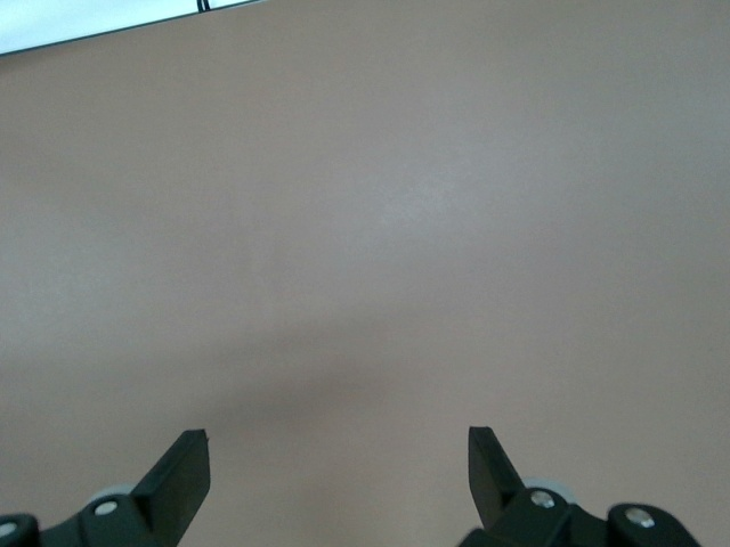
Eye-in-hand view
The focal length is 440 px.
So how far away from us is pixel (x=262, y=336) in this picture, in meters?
0.64 meters
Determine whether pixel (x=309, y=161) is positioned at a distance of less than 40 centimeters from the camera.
No
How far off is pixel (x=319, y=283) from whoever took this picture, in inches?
25 inches
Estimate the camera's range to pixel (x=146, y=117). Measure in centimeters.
62 centimeters
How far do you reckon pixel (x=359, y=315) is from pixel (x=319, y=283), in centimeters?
7 centimeters
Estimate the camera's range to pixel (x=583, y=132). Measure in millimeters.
610 millimeters
